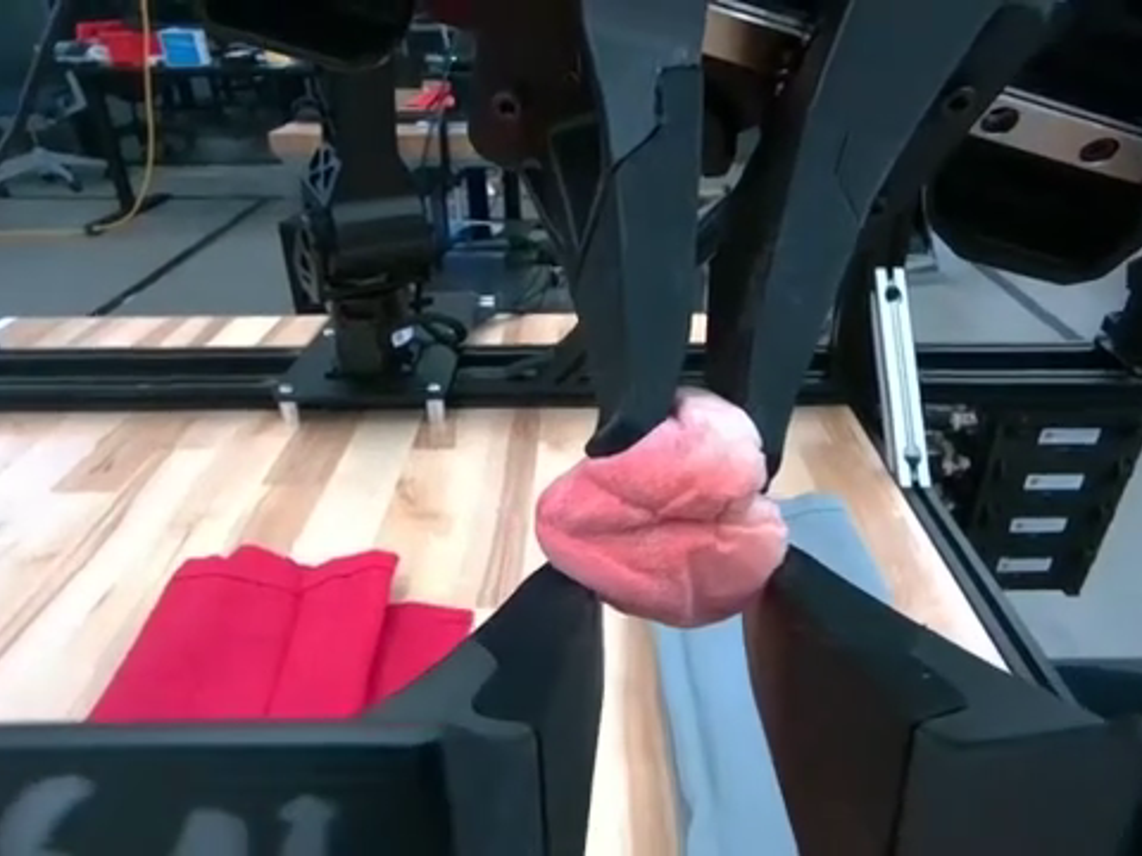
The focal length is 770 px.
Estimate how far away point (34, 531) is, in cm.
44.7
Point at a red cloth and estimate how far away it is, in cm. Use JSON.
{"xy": [274, 640], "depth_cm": 36.1}
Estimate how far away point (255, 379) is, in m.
0.593
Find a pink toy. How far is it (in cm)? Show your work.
Location: (662, 526)
Endpoints: (588, 586), (765, 462)
Apparent span = √((765 − 588)² + (586 − 462)²) = 216 px
Actual span ≈ 2.5 cm
Depth = focal length × actual span ÷ apparent span = 770 × 2.5 ÷ 216 = 8.9 cm
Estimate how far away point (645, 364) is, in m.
0.092
